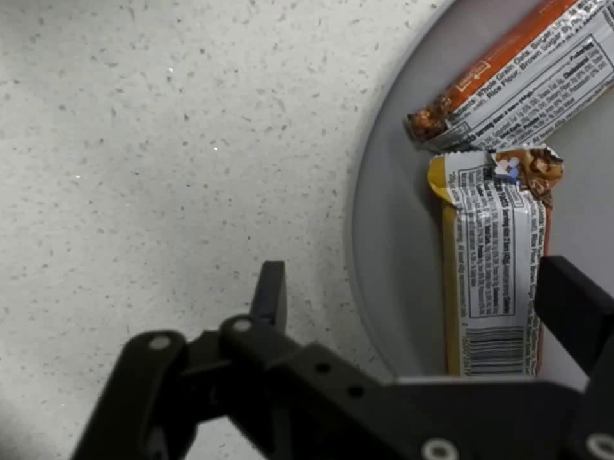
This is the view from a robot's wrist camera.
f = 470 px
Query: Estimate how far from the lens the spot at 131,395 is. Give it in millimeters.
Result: Looking through the camera, the spot at 131,395 is about 91mm away.
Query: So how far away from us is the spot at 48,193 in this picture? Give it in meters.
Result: The camera sees the spot at 48,193 at a depth of 0.229m.
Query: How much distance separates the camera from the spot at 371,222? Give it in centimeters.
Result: The range from the camera to the spot at 371,222 is 21.1cm.
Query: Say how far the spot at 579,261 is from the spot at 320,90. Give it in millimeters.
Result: The vector from the spot at 579,261 to the spot at 320,90 has a length of 147mm.
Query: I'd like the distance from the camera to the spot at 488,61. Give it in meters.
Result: The spot at 488,61 is at a depth of 0.173m.
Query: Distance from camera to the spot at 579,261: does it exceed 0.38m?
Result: No.
